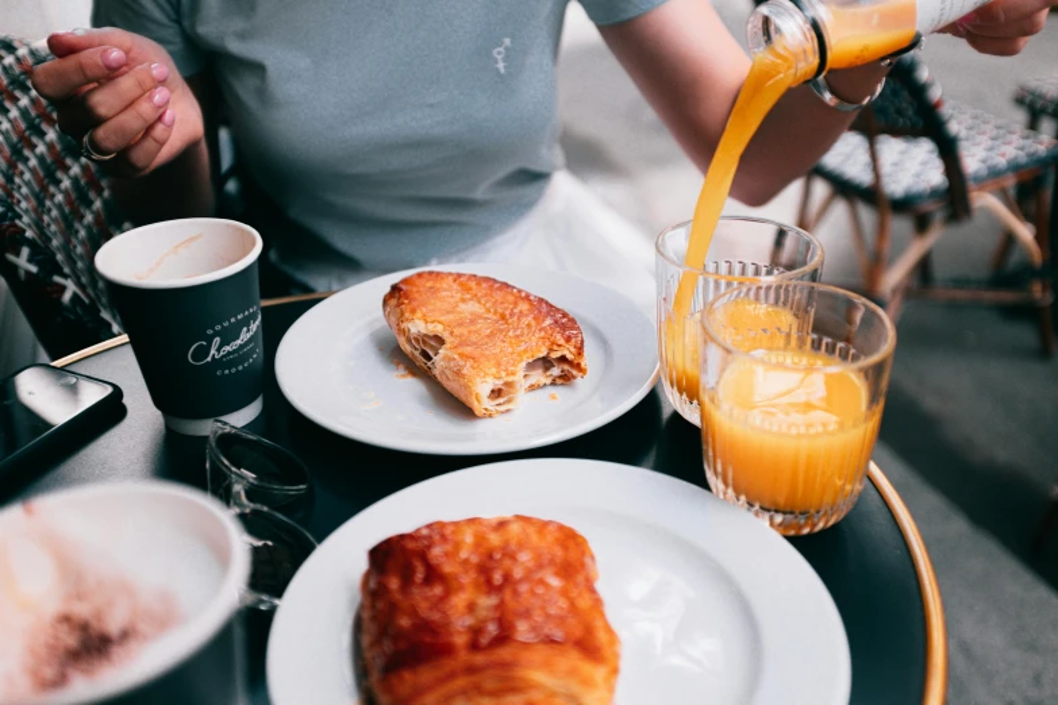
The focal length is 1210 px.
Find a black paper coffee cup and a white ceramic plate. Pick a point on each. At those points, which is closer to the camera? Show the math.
Black paper coffee cup: pixel (191, 318), depth ≈ 51.1 cm
White ceramic plate: pixel (649, 589), depth ≈ 45.5 cm
Comparison: 45.5 < 51.1
Closer: white ceramic plate
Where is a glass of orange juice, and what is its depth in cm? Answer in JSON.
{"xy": [793, 401], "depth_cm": 48.4}
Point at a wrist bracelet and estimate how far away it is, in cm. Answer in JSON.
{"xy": [838, 101], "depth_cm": 64.2}
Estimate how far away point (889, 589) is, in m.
0.467
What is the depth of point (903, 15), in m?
0.527
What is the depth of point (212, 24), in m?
0.711
